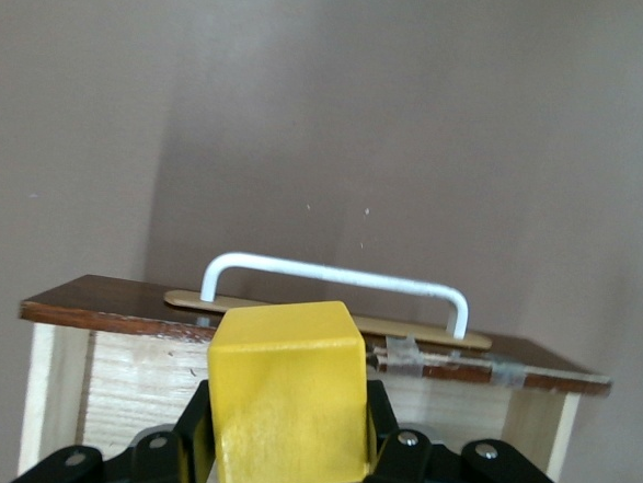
Prompt: Measure the spot at column 162, row 345 to the spot at column 549, row 126, straight line. (Unit: centimetres)
Response: 39.5 centimetres

Prompt: Can you see a yellow block? True or false?
Response: True

Prompt: Determine the distance from the spot at column 205, row 313 to the spot at column 411, row 244. (Unit: centimetres)
Response: 23.8 centimetres

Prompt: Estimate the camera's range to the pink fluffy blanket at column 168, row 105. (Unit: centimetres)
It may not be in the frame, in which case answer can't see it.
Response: can't see it

